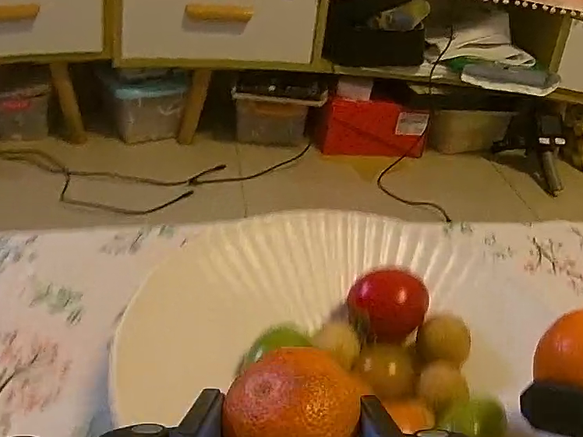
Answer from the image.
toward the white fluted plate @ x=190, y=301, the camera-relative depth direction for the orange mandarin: farther
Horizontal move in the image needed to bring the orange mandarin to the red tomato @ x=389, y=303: right.
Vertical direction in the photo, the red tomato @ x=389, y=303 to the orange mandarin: down.
